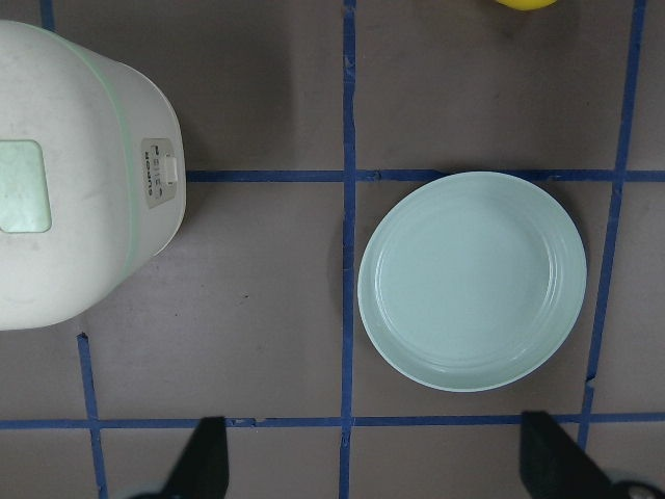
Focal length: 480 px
Question: Give the depth of the spot at (390, 371) relative to the camera.
Answer: 0.462m.

Question: Estimate the distance from the camera to the spot at (414, 42).
Answer: That's 0.395m.

Question: Which sits in front relative to the camera, the spot at (217, 428) or the spot at (288, 236)?
Answer: Pretty sure it's the spot at (217, 428).

Question: Which one is more distant from the lens: the spot at (402, 257) or the spot at (82, 71)?
Answer: I'd go with the spot at (402, 257).

Question: Camera distance of the spot at (401, 473)?
Answer: About 0.488m from the camera.

